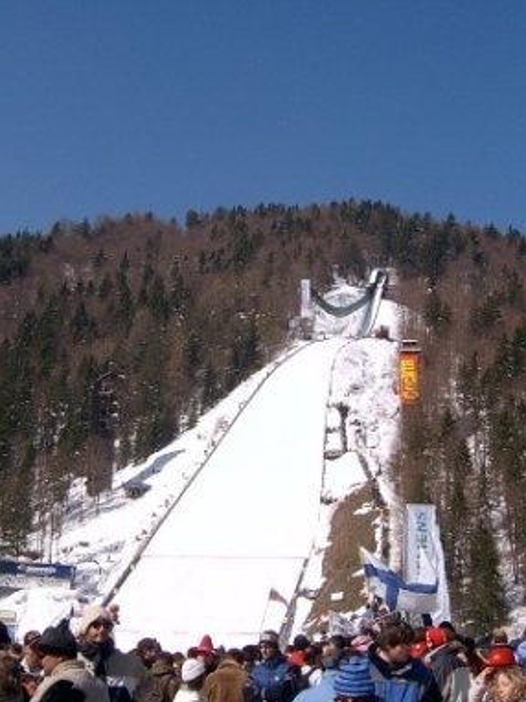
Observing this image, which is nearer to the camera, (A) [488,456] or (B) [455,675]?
(B) [455,675]

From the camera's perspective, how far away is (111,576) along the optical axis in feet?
131

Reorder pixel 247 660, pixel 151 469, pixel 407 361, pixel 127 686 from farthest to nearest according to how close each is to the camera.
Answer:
pixel 151 469 → pixel 407 361 → pixel 247 660 → pixel 127 686

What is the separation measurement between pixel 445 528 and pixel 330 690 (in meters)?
47.9

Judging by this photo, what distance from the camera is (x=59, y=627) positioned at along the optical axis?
18.8 feet

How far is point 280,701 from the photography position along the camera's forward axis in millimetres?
9506

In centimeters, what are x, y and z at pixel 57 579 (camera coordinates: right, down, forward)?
(-797, 890, 4104)

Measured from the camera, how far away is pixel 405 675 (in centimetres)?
696

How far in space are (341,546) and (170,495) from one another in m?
18.7

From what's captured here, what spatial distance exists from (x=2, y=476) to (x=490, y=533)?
108ft

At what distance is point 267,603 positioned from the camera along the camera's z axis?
34.9 meters

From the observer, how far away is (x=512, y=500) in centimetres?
5438

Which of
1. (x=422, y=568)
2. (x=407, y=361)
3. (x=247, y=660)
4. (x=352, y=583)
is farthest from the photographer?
(x=407, y=361)

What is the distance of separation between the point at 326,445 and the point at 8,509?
61.9ft

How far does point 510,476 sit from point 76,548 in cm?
2292

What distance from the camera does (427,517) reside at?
21.7m

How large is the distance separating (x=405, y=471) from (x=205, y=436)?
84.2 feet

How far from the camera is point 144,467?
75480 mm

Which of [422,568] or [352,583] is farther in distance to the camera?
[352,583]

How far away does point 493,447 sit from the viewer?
59.1 m

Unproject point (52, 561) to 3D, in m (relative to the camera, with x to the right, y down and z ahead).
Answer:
(-10.78, 10.78, 53.99)

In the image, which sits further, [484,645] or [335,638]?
[484,645]

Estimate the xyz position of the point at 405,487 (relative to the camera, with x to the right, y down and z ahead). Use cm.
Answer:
(692, 666, 5106)
